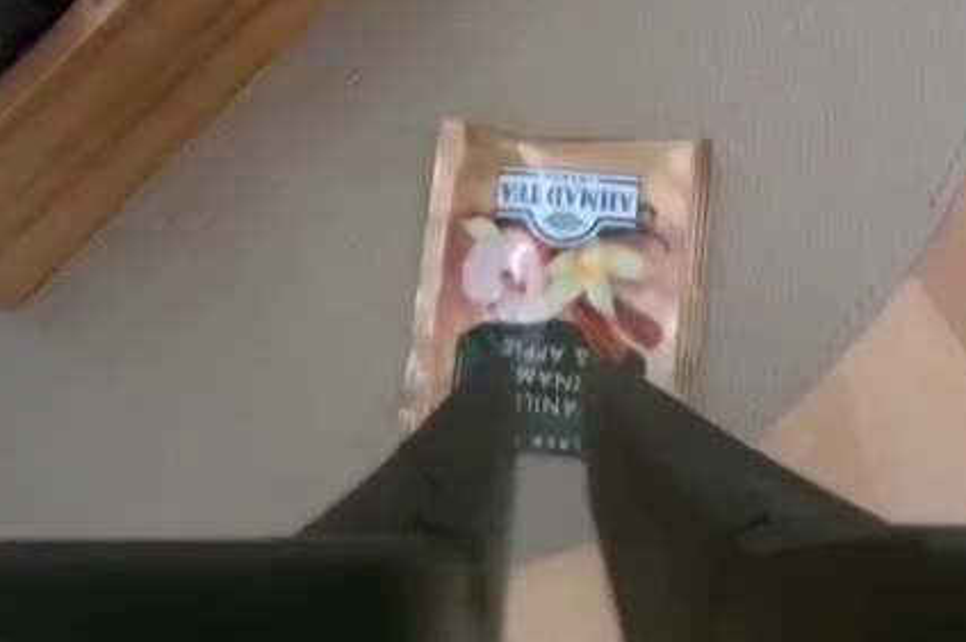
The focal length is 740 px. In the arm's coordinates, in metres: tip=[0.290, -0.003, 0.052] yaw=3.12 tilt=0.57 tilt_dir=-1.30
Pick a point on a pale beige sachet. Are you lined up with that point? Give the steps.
Pale beige sachet: pixel (554, 281)
Where the gripper would land: (579, 390)
Error right in the image ~ -0.006 m
Error up in the image ~ 0.025 m
Image right, in the arm's axes = (cos(yaw), sin(yaw)) = (cos(3.12), sin(3.12)) = (-1.000, 0.022)
Image up, in the arm's axes = (-sin(yaw), cos(yaw)) = (-0.022, -1.000)
Move = error right * image right + error up * image up = -0.006 * (-1.000, 0.022) + 0.025 * (-0.022, -1.000) = (0.005, -0.025) m
New position = tip + move = (0.290, -0.003) + (0.005, -0.025) = (0.295, -0.028) m
Distance to move = sqrt(0.005**2 + (-0.025)**2) = 0.025 m
Lined up (within 0.02 m)? 0.025 >= 0.02, so no
